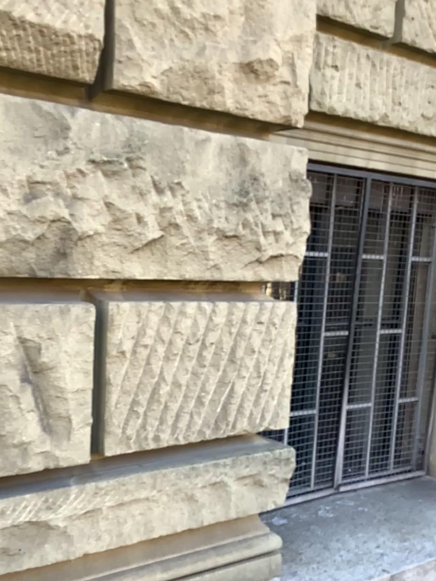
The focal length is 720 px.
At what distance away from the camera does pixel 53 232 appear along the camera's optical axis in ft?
6.07

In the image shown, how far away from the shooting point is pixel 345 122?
10.1ft

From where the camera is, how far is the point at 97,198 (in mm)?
1920

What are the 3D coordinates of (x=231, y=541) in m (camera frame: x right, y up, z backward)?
(0.05, -0.84, -2.39)

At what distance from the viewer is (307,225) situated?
307cm

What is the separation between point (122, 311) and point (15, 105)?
0.62m

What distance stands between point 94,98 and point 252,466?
1.24 meters

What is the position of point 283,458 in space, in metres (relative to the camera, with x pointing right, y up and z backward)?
(0.22, -0.57, -2.45)

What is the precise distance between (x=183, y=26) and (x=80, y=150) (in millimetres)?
516

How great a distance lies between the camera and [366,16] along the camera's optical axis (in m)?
3.08

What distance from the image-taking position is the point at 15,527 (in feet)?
6.04

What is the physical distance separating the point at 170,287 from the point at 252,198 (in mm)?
384

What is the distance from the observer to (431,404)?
3.88 meters

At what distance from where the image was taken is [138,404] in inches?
83.0

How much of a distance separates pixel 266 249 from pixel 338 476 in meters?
1.61

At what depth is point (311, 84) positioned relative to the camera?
2833 mm

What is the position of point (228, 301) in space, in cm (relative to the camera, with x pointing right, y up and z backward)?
(3, -3, -228)
